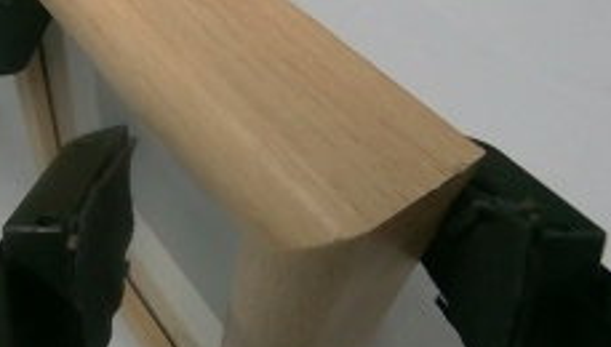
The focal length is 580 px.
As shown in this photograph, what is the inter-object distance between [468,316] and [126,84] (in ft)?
0.187

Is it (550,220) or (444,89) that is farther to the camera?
(444,89)

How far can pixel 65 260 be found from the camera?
66 mm

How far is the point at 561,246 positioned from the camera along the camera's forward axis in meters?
0.074

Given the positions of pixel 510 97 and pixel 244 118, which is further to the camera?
pixel 510 97

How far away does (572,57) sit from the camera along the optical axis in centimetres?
27.1

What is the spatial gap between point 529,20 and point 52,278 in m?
0.269

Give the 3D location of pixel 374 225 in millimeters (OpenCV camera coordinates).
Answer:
(7, 6, 65)

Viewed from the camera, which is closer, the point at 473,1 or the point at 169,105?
the point at 169,105

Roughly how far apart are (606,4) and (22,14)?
0.896 feet

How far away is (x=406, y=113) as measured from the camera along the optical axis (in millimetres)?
77

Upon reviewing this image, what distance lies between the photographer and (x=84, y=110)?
127mm

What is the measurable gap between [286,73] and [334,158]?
0.049ft

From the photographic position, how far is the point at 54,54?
0.127 meters

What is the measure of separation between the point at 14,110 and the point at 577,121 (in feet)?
0.758

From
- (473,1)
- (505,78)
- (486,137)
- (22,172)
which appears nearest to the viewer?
(22,172)

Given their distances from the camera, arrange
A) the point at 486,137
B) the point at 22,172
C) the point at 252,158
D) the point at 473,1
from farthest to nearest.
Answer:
1. the point at 473,1
2. the point at 486,137
3. the point at 22,172
4. the point at 252,158

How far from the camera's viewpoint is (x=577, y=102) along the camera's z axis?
0.837 feet

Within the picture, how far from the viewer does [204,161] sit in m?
0.070

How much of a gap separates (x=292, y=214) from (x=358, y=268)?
1.2cm

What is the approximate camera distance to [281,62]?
77mm

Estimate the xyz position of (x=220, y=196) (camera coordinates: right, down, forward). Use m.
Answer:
(-0.011, 0.003, 0.070)

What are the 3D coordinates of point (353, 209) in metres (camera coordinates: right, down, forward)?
(0.005, 0.004, 0.065)
